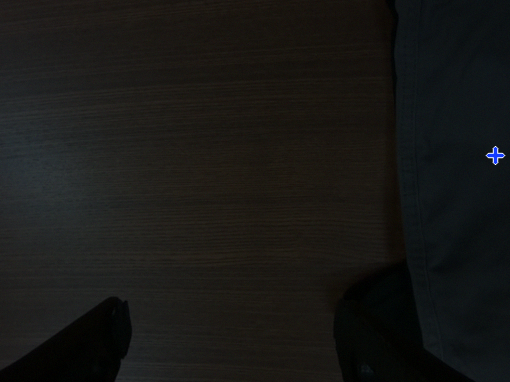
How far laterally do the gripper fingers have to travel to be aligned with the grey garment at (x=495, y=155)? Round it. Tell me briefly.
20 centimetres to the right, more or less.
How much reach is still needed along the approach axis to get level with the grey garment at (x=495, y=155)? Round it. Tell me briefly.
Looks like 18 centimetres.
